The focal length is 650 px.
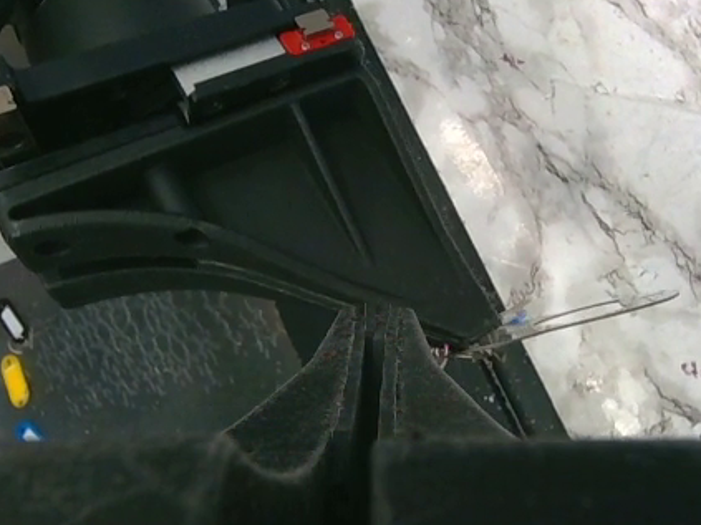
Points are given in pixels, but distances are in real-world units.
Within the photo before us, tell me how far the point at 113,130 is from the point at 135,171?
0.049 ft

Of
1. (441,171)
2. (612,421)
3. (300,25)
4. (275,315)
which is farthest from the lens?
(275,315)

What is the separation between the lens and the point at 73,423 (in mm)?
600

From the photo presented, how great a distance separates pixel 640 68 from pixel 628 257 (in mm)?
111

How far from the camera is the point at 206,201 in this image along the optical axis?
0.561 ft

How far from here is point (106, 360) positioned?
57.5 centimetres

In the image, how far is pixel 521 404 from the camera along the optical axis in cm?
41.5

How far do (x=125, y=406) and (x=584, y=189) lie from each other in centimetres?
41.4

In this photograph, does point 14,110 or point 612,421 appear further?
point 612,421

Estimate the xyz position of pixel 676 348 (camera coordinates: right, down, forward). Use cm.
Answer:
(19.1, 5.1, 36.6)

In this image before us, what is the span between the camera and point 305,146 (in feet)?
0.579

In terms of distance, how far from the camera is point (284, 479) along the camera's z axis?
4.2 centimetres

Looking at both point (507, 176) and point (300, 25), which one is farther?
point (507, 176)

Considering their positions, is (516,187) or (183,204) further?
(516,187)

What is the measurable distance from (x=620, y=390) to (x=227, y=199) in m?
0.301

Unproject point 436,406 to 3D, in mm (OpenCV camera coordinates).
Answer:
(11, 19, 86)

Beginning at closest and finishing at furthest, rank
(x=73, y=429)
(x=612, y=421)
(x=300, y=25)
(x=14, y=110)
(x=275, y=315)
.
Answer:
(x=14, y=110) < (x=300, y=25) < (x=612, y=421) < (x=275, y=315) < (x=73, y=429)

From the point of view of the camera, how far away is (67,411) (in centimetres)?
60.3

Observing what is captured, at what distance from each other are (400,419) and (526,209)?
339mm

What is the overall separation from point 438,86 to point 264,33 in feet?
0.873

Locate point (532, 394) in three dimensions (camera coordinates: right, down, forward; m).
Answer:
(0.117, 0.085, 0.411)

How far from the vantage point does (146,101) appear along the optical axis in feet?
0.551

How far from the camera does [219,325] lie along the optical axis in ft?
1.694
